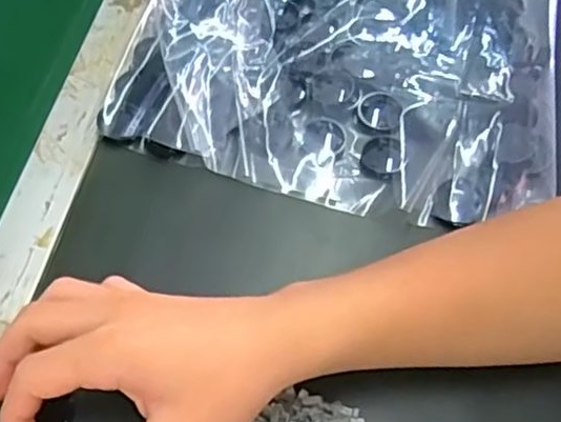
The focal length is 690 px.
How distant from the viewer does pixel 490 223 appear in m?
0.37

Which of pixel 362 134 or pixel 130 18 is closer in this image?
pixel 362 134

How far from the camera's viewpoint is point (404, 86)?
0.46 m

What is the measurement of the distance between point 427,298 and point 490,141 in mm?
141

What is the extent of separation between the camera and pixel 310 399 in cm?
36.6

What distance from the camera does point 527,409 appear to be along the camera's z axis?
1.210 ft

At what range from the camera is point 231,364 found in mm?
315

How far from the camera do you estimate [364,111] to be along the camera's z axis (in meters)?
0.47

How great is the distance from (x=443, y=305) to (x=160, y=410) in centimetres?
14.2

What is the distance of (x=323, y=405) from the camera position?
0.36 m

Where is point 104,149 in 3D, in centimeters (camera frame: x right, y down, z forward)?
(-11.6, -4.0, 44.8)

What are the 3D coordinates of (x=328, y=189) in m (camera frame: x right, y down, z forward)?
(0.030, -0.014, 0.435)

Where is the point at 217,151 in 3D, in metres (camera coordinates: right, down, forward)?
(-0.041, -0.039, 0.444)

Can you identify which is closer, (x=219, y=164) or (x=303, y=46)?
(x=219, y=164)

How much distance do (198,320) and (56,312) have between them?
0.246ft

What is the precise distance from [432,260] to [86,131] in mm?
243

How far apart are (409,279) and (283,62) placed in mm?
202

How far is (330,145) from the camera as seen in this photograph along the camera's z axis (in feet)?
1.48

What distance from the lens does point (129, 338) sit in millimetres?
313

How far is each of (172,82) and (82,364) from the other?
0.726ft
